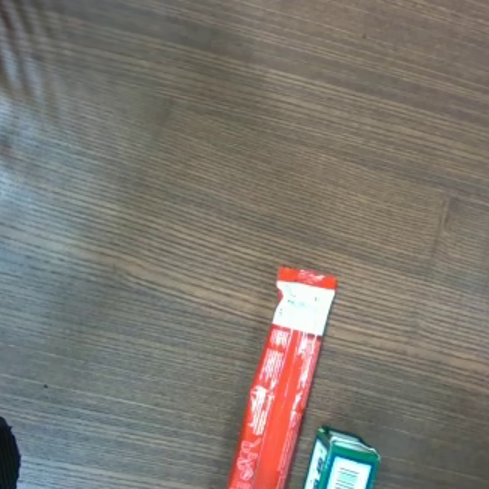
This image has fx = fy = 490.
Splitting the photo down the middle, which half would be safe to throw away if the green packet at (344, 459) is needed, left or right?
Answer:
left
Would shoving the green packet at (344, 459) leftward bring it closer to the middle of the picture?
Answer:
yes
